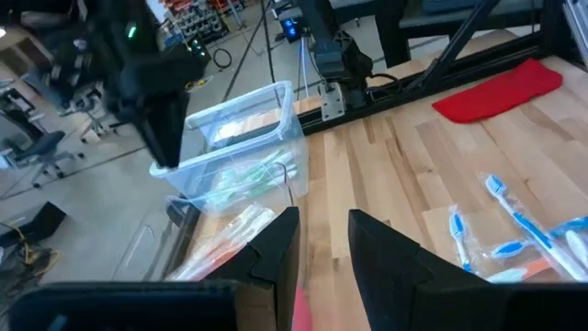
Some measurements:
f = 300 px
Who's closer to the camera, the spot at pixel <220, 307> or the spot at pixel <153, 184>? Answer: The spot at pixel <220, 307>.
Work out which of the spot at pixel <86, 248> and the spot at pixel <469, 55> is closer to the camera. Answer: The spot at pixel <469, 55>.
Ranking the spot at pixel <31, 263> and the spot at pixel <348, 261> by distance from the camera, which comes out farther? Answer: The spot at pixel <31, 263>.
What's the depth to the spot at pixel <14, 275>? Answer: 7.4ft.
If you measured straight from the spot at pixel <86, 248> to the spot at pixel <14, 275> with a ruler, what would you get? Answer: 1.9ft.
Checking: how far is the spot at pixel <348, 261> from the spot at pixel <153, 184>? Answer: 8.5ft.
